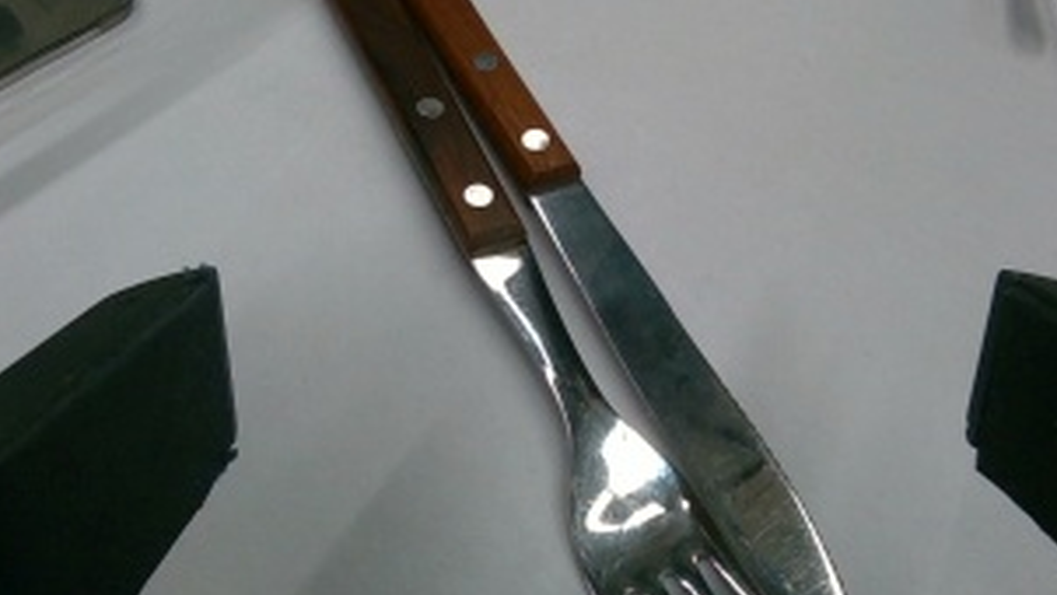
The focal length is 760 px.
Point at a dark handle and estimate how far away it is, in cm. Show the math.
Pixel: (432, 124)
Edges: (394, 118), (450, 89)
Size in the image = sqrt((450 - 394)**2 + (118 - 89)**2) = 63 px
Physical size ~ 1.4 cm
Depth = focal length * physical size / size in the image = 760 * 1.4 / 63 = 16.9 cm
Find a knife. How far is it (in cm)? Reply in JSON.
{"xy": [715, 446], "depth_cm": 12.8}
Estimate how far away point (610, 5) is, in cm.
21.0
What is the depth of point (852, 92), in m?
0.198
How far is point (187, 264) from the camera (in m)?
0.145
